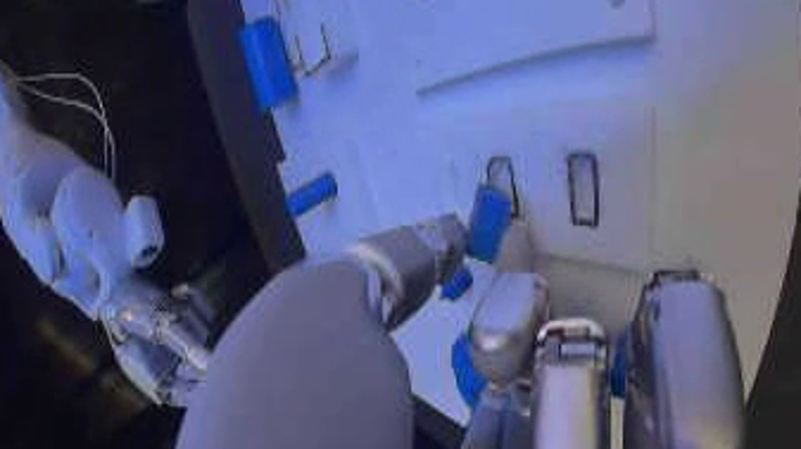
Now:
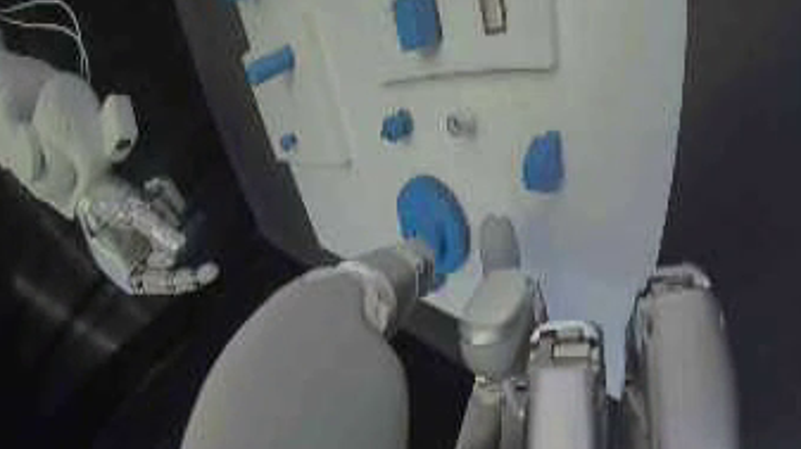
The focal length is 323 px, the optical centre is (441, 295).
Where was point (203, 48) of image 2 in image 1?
[235, 143]
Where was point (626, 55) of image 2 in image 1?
[725, 265]
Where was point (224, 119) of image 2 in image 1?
[257, 216]
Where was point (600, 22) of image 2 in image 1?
[702, 228]
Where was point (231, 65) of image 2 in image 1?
[265, 168]
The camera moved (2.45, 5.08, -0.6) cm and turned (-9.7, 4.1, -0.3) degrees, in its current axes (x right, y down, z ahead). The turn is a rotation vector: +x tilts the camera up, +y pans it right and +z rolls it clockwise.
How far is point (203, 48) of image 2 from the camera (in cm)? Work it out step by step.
Same point in image 1: (235, 143)
Lens distortion: too large to triangulate
Depth ~ 36.1 cm
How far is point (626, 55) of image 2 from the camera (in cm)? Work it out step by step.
Same point in image 1: (725, 265)
Lens distortion: too large to triangulate
Depth ~ 10.1 cm
